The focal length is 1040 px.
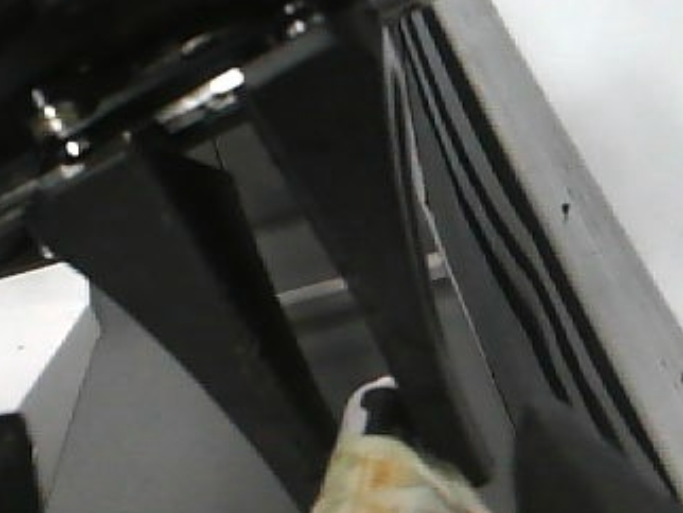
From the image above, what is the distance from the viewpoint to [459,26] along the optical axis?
0.36m

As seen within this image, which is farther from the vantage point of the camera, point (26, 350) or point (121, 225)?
point (26, 350)

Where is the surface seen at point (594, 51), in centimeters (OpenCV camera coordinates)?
(7.6, -6.2, 31.6)

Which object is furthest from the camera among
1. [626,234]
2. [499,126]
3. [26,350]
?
[26,350]

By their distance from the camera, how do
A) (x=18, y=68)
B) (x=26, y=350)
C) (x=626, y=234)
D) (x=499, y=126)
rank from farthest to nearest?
1. (x=26, y=350)
2. (x=499, y=126)
3. (x=626, y=234)
4. (x=18, y=68)

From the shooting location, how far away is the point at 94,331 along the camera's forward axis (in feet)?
1.54

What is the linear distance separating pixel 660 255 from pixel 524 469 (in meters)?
0.18

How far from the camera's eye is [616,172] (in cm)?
29.8

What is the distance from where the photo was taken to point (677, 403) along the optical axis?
263 mm

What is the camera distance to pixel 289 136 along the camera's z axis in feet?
0.48

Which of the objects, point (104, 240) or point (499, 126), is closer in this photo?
point (104, 240)

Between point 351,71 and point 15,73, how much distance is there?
47mm

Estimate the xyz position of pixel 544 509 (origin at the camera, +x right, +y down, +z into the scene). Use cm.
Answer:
(2.0, 2.5, 10.6)

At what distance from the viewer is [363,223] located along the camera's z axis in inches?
5.78

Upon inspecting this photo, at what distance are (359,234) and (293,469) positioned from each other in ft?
0.12

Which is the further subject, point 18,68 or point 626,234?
point 626,234

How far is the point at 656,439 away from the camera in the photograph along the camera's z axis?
265mm

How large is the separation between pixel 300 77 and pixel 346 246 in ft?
0.08

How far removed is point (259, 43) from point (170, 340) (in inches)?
1.79

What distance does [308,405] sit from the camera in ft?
0.52

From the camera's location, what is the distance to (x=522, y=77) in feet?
1.10

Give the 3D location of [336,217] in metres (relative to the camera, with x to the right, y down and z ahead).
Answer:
(-0.001, -0.006, 0.147)

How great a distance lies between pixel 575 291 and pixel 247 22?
17.5cm
